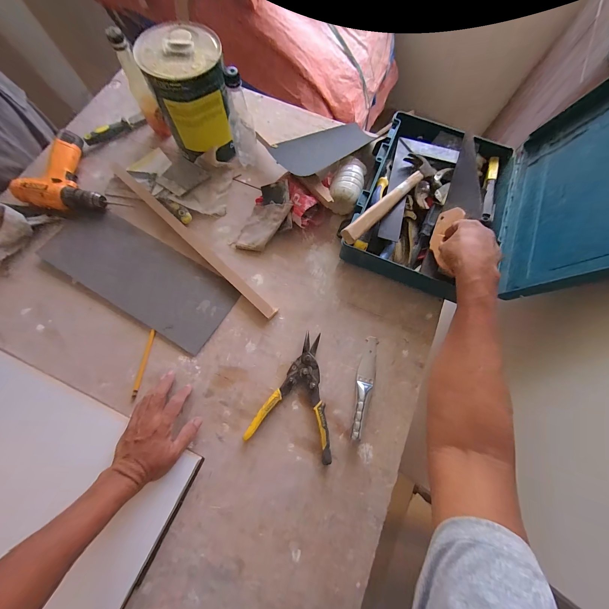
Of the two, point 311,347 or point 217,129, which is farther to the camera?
point 217,129

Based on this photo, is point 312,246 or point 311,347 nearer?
point 311,347

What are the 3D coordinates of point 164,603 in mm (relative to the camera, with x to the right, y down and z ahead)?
(-222, 474, 407)

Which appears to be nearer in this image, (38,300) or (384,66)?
(38,300)

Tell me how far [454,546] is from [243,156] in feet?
2.504

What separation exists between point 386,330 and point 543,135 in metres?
0.545

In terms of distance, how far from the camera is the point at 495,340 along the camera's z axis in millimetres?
325

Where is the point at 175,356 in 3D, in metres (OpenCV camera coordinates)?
(-0.261, 0.106, 0.522)

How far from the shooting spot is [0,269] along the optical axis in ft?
1.822

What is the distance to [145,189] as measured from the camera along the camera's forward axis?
615mm

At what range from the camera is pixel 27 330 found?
0.527 metres

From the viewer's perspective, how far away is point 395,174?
1.968 ft

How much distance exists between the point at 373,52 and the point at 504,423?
1.638 meters

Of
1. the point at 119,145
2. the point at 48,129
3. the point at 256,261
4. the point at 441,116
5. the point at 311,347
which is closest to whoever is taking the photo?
the point at 311,347

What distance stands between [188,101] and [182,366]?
534 millimetres

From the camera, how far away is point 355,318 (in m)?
0.565

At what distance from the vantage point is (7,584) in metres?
0.263

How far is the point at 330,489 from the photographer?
1.535 feet

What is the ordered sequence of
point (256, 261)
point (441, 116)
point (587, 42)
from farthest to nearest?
1. point (441, 116)
2. point (587, 42)
3. point (256, 261)

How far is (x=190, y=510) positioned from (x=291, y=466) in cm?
18.5

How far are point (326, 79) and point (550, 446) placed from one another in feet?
4.504

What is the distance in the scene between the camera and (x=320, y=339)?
0.539 m

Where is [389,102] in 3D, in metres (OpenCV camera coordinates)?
(0.514, -1.213, 1.550)
